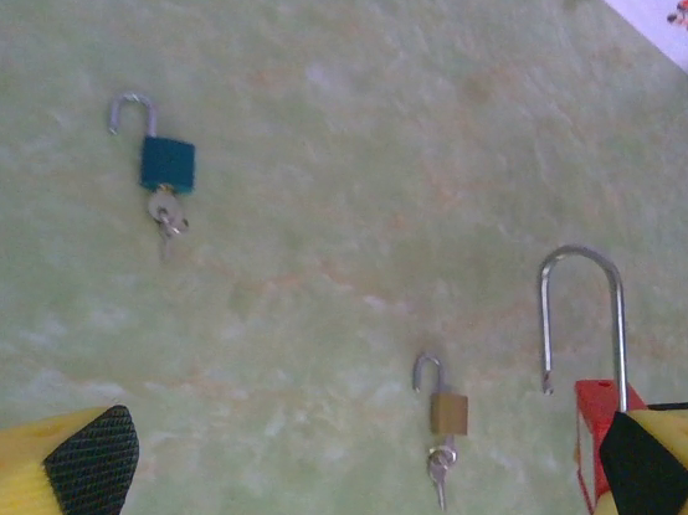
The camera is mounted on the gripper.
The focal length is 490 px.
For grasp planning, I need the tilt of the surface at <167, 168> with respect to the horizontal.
2 deg

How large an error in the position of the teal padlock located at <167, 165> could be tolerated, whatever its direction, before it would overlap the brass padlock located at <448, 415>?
15.9 cm

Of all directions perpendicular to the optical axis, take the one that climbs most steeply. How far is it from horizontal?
35 deg

